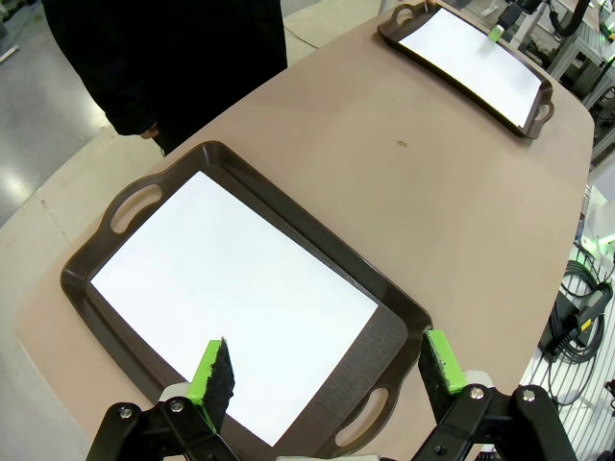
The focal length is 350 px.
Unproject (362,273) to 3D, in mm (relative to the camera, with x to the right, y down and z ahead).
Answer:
(67, 46, 415)

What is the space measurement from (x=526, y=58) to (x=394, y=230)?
694mm

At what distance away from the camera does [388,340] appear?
40.0 cm

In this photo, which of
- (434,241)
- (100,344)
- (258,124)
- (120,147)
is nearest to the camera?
(100,344)

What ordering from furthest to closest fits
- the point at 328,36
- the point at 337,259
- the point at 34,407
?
the point at 328,36
the point at 34,407
the point at 337,259

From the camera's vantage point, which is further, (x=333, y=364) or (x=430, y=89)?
(x=430, y=89)

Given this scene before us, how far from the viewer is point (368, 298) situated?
1.368ft

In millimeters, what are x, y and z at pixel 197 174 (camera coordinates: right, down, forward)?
(-151, -84, 456)

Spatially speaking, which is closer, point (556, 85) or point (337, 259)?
point (337, 259)

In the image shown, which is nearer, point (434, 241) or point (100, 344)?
point (100, 344)

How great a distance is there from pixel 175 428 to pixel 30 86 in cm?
245.6

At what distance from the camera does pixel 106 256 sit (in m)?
0.395

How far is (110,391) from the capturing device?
340mm

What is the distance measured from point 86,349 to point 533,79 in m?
1.029

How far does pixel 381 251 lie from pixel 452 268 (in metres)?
0.107

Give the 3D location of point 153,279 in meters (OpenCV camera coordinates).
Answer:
(-0.188, 0.054, 0.393)

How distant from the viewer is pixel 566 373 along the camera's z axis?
54.4 centimetres

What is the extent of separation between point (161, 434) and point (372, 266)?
0.346m

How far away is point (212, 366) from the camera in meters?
0.116

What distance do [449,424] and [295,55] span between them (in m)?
2.160

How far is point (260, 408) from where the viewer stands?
0.352 m

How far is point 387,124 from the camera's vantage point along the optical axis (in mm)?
541

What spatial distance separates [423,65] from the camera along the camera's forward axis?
0.611m
